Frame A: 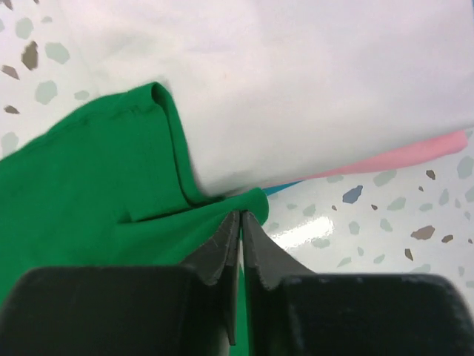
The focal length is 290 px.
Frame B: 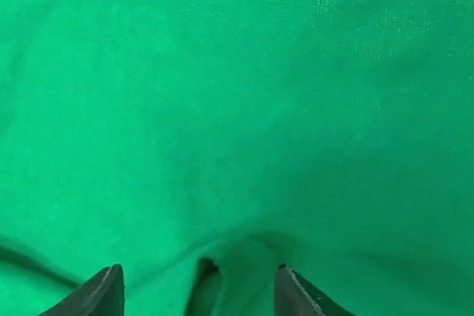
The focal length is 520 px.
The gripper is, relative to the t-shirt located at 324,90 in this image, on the left.
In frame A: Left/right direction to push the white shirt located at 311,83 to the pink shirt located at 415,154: right.
